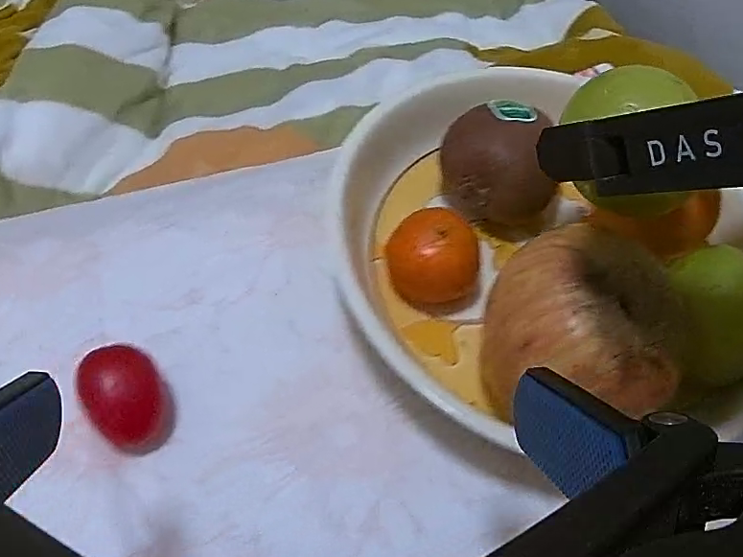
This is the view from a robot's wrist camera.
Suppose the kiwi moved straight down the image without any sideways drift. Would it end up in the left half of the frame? no
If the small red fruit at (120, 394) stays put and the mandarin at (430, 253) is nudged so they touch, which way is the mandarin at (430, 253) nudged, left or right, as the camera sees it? left
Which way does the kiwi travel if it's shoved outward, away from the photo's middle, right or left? right
